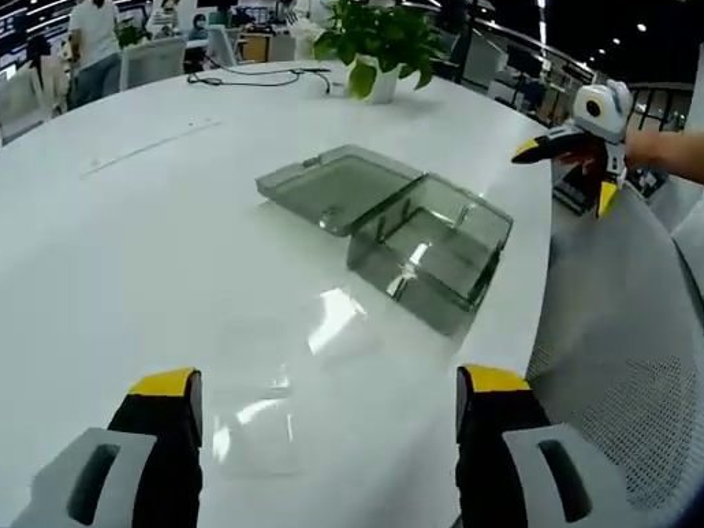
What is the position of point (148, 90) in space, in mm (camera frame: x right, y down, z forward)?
(-621, -530, 601)

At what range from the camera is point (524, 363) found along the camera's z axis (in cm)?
21.7

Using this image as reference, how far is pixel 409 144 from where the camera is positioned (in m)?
0.501

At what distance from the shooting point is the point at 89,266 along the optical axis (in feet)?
0.619

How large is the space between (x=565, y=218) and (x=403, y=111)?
7.750 feet

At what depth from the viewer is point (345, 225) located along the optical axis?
235 mm

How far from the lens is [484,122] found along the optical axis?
0.825 meters

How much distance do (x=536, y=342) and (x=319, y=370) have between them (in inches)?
9.03

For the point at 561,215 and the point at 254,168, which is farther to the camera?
the point at 561,215

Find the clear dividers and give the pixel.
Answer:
(280, 389)

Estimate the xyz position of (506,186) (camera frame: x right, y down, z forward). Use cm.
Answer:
(29.1, -13.7, 46.8)

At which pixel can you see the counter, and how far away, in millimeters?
(88,272), 184 millimeters

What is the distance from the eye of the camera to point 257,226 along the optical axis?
0.893ft

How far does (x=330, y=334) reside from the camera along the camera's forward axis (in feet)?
0.683

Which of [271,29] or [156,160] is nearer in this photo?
[156,160]

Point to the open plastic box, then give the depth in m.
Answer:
(429, 238), 0.308 m

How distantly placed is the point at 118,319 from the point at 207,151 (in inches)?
11.43

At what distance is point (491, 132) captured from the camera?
75.2cm

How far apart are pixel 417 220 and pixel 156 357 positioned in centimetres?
29.3

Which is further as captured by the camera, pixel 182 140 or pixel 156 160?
pixel 182 140
